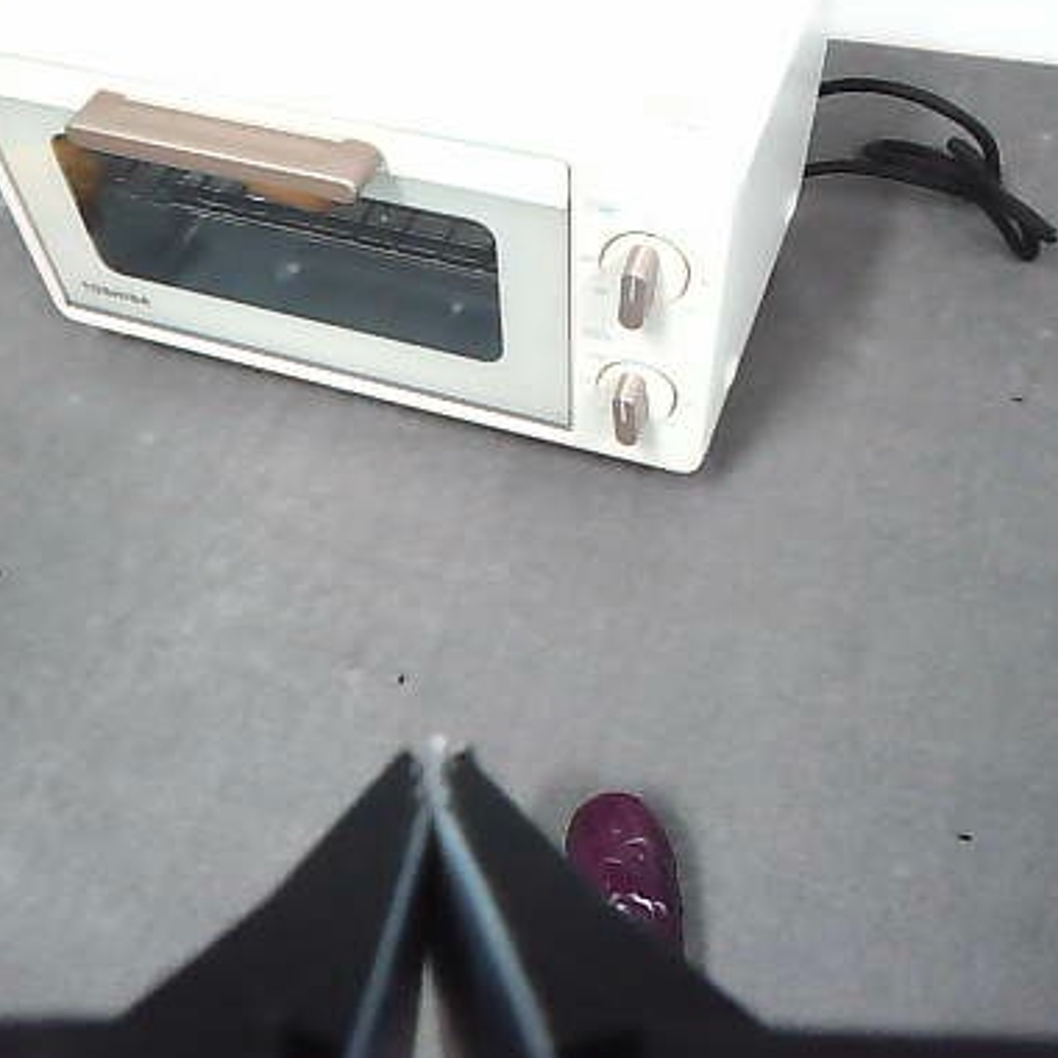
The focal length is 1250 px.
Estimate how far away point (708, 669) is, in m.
0.572
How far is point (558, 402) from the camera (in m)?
0.599
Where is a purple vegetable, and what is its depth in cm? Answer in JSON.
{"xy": [616, 845], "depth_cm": 48.5}
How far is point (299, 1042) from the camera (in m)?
0.064
